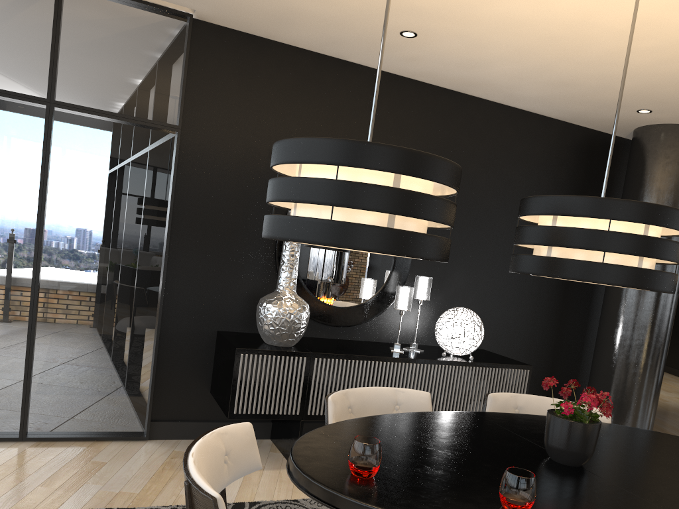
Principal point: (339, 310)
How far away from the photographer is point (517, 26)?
3.16 m

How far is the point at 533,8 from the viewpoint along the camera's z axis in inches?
115

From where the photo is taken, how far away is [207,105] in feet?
12.4

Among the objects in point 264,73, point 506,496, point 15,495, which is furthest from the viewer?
point 264,73

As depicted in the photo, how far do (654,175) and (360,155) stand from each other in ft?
13.4

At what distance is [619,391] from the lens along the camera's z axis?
477 cm

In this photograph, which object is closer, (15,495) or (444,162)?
(444,162)

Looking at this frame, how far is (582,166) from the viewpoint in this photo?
5015 mm

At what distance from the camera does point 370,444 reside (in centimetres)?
168

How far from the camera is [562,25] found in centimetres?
307

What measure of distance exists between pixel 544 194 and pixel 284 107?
2332 mm

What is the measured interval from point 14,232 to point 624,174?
484 centimetres

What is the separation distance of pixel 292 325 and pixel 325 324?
664 mm

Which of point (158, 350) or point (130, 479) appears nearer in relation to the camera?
point (130, 479)

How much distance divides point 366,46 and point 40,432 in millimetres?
3199

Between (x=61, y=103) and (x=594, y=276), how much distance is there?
308cm

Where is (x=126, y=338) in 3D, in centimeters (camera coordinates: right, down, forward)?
(-137, 18, 378)

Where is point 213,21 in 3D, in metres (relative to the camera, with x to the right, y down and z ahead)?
(-0.79, -1.82, 3.69)

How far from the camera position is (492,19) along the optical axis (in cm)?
311

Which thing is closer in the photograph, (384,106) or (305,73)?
(305,73)

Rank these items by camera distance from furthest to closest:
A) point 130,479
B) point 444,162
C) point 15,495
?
point 130,479 > point 15,495 > point 444,162

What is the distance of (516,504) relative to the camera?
5.16 feet

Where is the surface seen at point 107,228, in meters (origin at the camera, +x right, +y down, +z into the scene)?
(-1.44, -0.51, 3.64)
